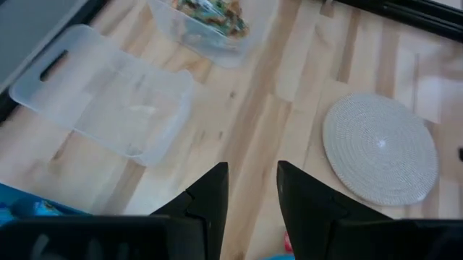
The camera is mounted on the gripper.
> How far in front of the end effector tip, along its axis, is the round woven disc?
approx. 25.7cm
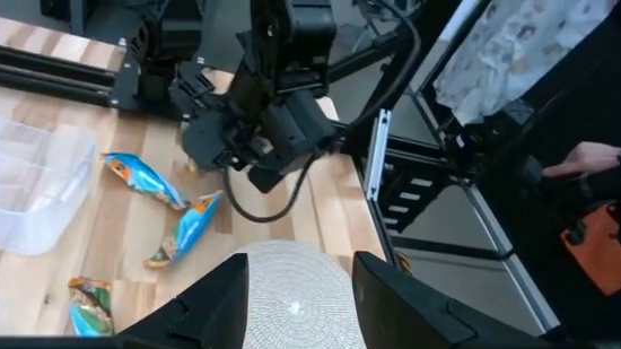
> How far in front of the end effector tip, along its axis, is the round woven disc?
approx. 22.8cm
